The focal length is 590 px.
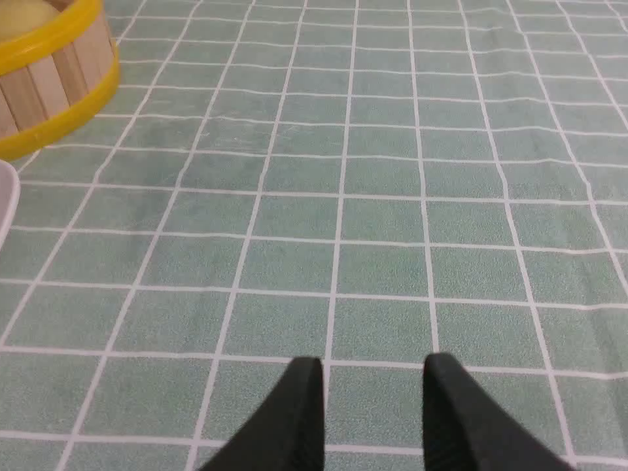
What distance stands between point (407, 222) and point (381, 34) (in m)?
0.243

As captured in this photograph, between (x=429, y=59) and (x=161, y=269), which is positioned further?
(x=429, y=59)

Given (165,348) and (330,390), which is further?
(165,348)

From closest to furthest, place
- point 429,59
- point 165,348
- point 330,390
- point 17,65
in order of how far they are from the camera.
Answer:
1. point 330,390
2. point 165,348
3. point 17,65
4. point 429,59

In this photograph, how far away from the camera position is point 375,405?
0.775 ft

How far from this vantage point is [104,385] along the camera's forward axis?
0.253 meters

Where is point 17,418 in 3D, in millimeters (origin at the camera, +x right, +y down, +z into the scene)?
(-118, 73, 244)

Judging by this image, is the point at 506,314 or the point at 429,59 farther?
the point at 429,59

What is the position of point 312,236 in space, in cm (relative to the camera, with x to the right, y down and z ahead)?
(-0.1, 0.1, 31.5)

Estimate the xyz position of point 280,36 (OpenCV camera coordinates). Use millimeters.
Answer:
(-27, -167, 506)

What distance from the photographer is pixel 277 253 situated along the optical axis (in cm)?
30.7

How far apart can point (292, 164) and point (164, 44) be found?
0.209m

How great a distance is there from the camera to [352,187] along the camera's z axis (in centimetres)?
34.6

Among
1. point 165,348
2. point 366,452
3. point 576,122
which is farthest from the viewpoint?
point 576,122

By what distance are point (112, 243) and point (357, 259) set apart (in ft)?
0.426

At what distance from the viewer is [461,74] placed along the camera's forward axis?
0.443 metres

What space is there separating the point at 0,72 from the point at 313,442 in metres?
0.334

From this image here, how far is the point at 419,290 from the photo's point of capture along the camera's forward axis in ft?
0.924

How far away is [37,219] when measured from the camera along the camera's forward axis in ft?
1.109

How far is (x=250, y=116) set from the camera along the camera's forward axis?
411 mm

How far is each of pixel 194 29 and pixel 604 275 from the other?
0.396 m

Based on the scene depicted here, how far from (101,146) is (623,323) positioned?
1.050 feet

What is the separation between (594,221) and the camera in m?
0.311
